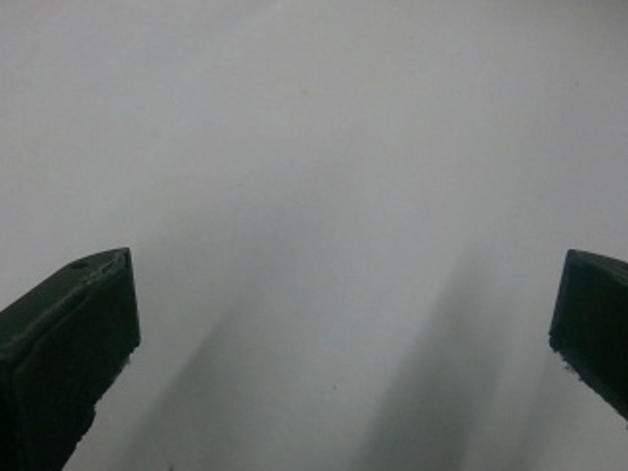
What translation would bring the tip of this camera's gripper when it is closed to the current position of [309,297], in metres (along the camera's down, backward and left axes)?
(0.011, -0.014, 0.009)

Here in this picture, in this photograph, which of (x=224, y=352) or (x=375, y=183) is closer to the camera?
(x=224, y=352)

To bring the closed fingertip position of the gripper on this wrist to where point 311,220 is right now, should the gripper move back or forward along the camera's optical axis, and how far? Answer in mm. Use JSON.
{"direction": "forward", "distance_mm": 27}

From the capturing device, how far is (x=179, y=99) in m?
0.164

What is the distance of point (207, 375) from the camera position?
11.5cm

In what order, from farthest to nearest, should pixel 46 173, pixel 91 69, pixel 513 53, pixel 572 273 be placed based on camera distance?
pixel 513 53 → pixel 91 69 → pixel 46 173 → pixel 572 273

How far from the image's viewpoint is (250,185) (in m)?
0.146

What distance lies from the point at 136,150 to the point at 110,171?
0.012 m

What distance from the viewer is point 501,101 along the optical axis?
17.6cm

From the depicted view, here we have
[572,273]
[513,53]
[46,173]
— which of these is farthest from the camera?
[513,53]

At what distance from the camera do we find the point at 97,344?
75mm

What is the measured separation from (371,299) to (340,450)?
0.139ft

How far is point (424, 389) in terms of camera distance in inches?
4.59

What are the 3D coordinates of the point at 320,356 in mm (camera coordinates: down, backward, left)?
(34, -119, -2)

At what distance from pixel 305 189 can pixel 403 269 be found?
4.3 cm

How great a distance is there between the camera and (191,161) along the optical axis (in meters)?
0.150

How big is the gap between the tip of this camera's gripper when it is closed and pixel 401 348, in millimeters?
31

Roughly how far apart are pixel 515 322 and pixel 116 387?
11.5 cm

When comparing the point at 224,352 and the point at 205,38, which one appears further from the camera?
the point at 205,38

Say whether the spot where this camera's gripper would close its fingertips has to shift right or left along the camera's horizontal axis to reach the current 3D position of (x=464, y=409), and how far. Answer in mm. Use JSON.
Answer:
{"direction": "right", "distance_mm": 33}

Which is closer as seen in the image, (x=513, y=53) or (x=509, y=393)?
(x=509, y=393)

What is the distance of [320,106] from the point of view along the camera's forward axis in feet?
0.548

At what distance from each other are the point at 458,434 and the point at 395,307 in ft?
0.123

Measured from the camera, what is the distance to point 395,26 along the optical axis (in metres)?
0.195

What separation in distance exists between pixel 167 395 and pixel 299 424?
0.035 m

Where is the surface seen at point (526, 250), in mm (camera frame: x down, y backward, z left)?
(5, -141, -70)

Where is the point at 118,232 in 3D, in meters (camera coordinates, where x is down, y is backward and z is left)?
(-0.001, -0.134, 0.062)
